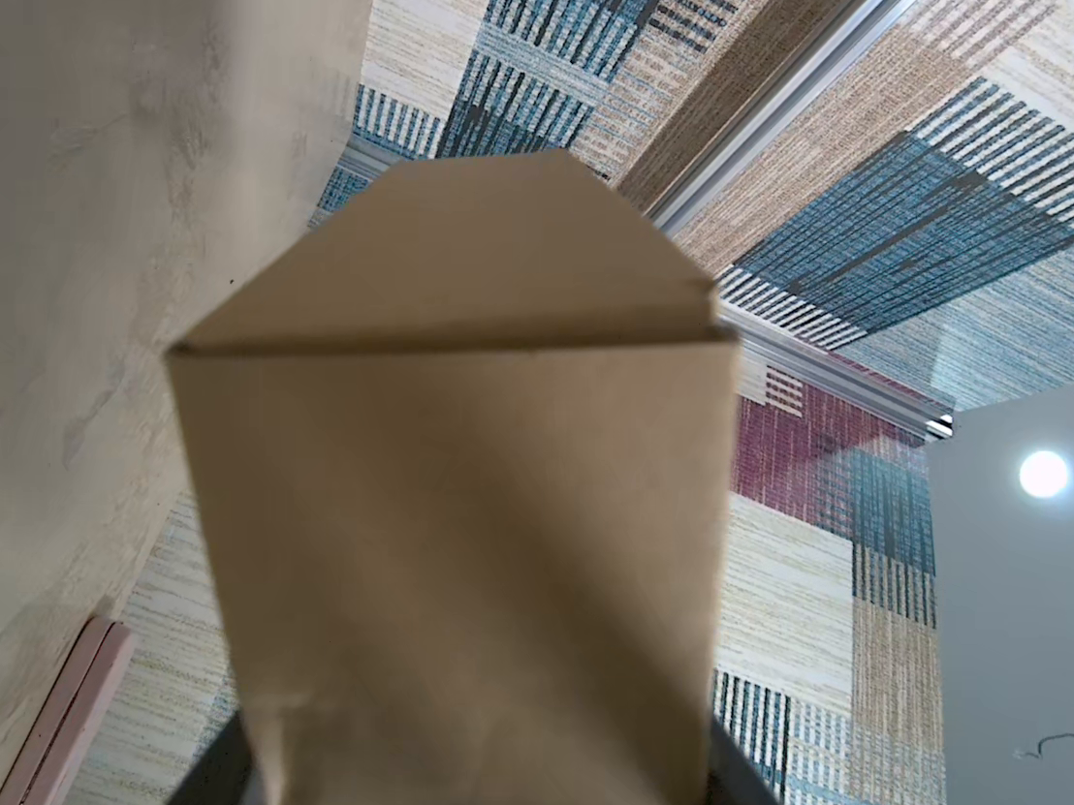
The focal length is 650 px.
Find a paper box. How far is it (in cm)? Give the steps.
Position in the image: (457, 396)
Edge pixels: (207, 548), (721, 542)
Apparent size = √((721 − 207)² + (548 − 542)²) = 514 px
Physical size ≈ 4.7 cm
Distance = focal length × physical size / apparent size = 650 × 4.7 / 514 = 5.9 cm
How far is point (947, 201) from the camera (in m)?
0.645
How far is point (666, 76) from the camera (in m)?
0.637
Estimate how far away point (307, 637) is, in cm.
6.3
